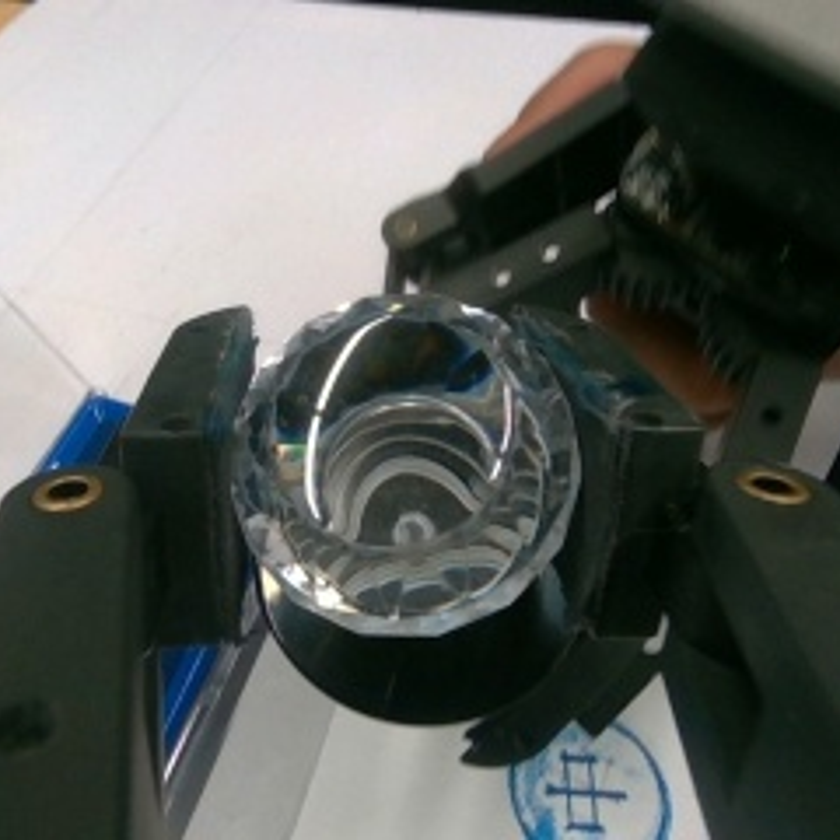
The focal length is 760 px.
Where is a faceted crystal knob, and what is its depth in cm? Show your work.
Pixel: (407, 463)
Edge pixels: (407, 299), (407, 635)
Apparent size = 635 − 299 = 336 px
Physical size ≈ 4.0 cm
Distance = focal length × physical size / apparent size = 760 × 4.0 / 336 = 9.0 cm
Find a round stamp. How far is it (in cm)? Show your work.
Pixel: (586, 792)
Edge pixels: (509, 782), (663, 782)
Apparent size = 663 − 509 = 154 px
Physical size ≈ 4.0 cm
Distance = focal length × physical size / apparent size = 760 × 4.0 / 154 = 19.7 cm
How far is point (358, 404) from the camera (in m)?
0.095
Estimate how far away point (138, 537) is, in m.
0.072
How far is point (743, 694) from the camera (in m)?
0.070
